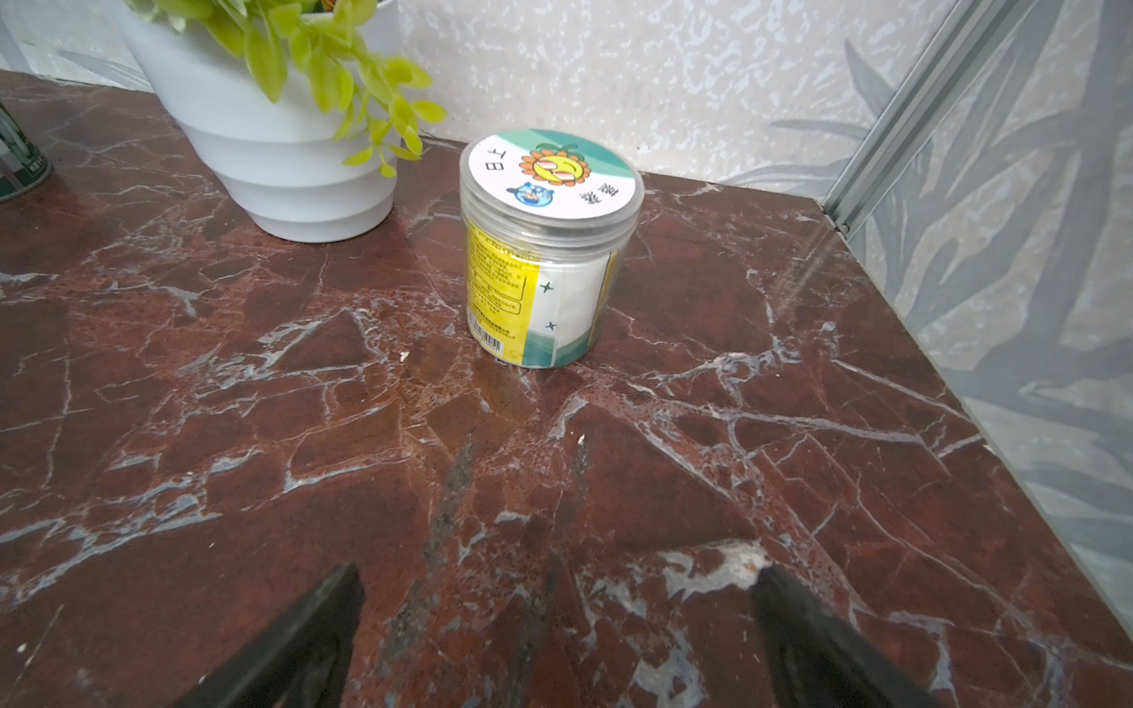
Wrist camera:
I'm wondering whether the labelled jar is less wide than 1 inch. (Y/N)
Answer: N
Along the viewing direction, how far away is the labelled jar? Answer in a sentence.
Answer: Its depth is about 6.4 inches.
